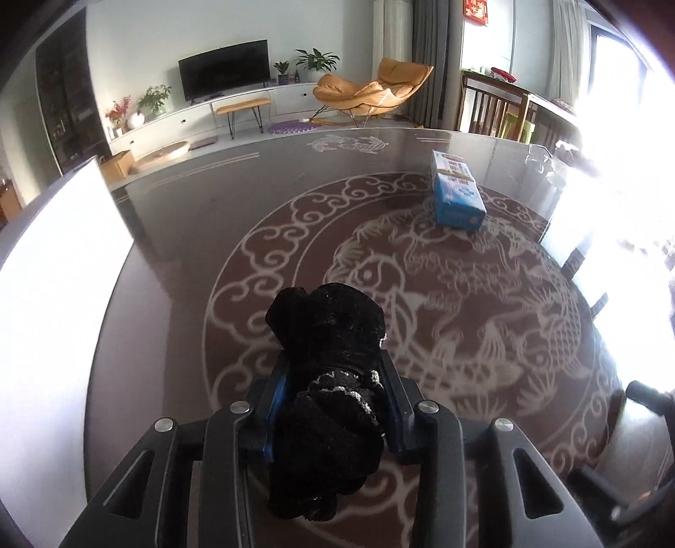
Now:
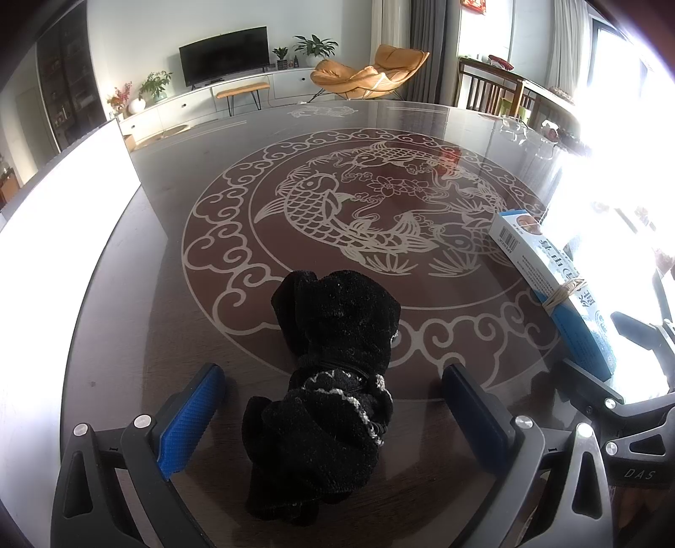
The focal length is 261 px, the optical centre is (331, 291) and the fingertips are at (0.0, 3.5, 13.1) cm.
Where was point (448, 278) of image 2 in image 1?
[533, 414]
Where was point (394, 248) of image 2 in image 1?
[483, 385]
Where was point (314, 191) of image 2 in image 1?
[377, 290]
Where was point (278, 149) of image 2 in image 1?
[310, 206]
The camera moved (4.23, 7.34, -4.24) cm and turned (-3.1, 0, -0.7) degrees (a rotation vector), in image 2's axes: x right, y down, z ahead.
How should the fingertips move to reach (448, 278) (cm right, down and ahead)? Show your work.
In image 1: (533, 414)
Lens distortion: too large to triangulate
Estimated depth ≈ 14.8 cm
Right of the camera ≈ 7.2 cm
Down from the camera ≈ -0.8 cm
Offset = (right, down, depth) - fingertips = (7.2, -0.8, 14.8) - (0.0, 3.5, 13.1) = (7.2, -4.3, 1.7) cm
Between the fingers? no
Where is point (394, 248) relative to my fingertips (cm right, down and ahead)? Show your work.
In image 1: (483, 385)
Lens distortion: too large to triangulate
Estimated depth ≈ 16.3 cm
Right of the camera ≈ 4.1 cm
Down from the camera ≈ -2.8 cm
Offset = (right, down, depth) - fingertips = (4.1, -2.8, 16.3) - (0.0, 3.5, 13.1) = (4.1, -6.3, 3.2) cm
Between the fingers? no
